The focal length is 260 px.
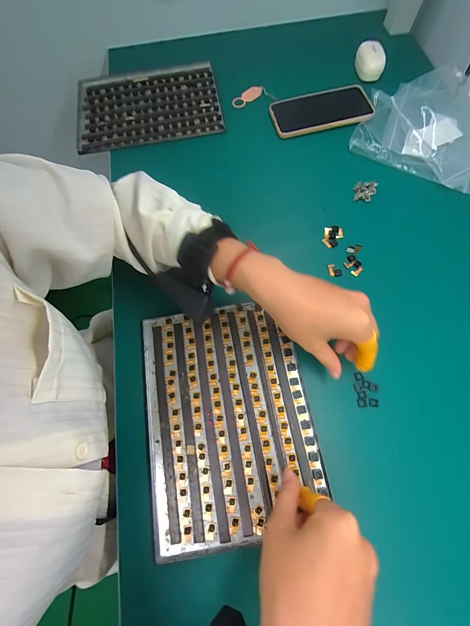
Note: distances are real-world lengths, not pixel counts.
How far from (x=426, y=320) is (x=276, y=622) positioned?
1.429 ft

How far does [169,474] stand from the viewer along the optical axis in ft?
0.918

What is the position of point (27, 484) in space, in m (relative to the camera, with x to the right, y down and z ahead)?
(-0.136, 0.112, 0.171)

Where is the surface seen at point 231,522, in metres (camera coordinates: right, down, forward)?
(-0.004, 0.212, 0.262)

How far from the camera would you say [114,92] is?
1.551ft

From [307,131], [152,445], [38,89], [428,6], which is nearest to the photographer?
[152,445]

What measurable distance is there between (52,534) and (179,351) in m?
0.187

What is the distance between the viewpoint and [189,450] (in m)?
0.284

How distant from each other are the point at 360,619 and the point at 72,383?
0.845 ft

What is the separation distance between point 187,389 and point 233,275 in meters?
0.150

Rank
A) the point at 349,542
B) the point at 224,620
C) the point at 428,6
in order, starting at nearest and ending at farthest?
the point at 349,542 < the point at 224,620 < the point at 428,6

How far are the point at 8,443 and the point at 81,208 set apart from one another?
0.635ft

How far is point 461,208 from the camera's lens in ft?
1.305

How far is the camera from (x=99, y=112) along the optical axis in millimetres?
459

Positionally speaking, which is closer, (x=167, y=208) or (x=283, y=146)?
(x=167, y=208)

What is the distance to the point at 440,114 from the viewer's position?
0.432 metres

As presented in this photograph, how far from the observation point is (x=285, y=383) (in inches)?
12.00

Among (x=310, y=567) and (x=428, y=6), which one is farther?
(x=428, y=6)

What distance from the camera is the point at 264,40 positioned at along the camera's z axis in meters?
0.614

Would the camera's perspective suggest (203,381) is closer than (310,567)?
No

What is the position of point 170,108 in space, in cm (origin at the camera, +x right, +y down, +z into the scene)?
(-11.3, -35.9, 45.6)

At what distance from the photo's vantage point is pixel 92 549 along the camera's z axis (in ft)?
0.948

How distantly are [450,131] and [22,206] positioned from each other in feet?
1.964
